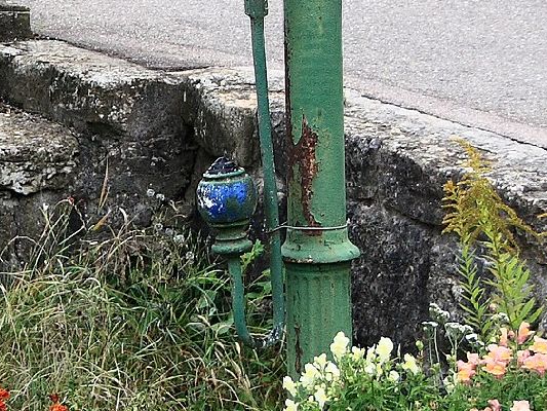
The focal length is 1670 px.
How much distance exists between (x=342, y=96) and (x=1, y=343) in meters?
1.12

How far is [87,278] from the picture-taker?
3.58 m

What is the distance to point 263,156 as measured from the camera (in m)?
2.92

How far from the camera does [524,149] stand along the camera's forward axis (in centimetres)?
297

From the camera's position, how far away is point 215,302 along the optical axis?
3.60 meters

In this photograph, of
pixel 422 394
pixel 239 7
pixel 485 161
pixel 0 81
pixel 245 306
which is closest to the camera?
pixel 422 394

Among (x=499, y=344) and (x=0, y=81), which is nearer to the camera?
(x=499, y=344)

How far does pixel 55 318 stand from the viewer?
3.39m

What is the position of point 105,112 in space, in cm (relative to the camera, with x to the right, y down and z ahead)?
(-39, -22, 386)

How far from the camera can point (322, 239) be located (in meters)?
2.67

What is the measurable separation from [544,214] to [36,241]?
4.81 ft

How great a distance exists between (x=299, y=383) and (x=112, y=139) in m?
1.54

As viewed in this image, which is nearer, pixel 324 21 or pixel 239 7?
pixel 324 21

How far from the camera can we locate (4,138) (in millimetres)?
3898

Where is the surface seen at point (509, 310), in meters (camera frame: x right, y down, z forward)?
(0.34, 0.15, 2.49)

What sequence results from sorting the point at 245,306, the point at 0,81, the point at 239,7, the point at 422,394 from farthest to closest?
the point at 239,7 > the point at 0,81 > the point at 245,306 > the point at 422,394

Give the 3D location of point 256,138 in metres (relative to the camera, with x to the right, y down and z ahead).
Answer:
(-0.04, -0.14, 3.41)

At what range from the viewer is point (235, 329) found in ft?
11.2

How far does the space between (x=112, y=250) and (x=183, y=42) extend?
146 cm

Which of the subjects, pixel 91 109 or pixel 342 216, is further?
pixel 91 109

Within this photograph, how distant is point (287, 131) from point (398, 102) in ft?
3.25

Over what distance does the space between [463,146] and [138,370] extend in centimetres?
88

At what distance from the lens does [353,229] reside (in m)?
3.15
